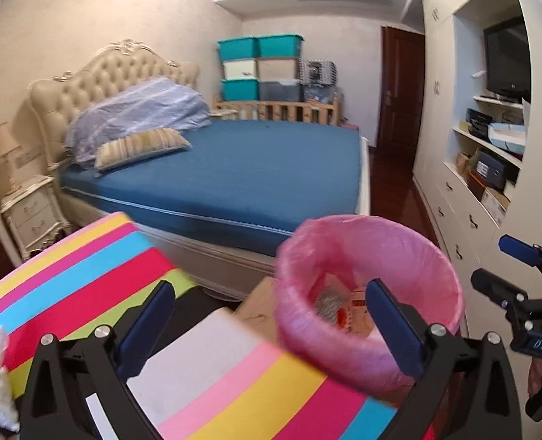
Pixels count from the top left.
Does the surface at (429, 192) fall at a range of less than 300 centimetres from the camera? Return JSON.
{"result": true}
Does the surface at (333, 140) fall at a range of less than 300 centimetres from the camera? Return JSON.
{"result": true}
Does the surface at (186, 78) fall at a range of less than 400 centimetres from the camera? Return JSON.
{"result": true}
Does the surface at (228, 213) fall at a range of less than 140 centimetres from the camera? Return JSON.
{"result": true}
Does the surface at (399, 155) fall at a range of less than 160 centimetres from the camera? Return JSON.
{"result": false}
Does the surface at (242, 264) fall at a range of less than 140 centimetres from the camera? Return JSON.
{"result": true}
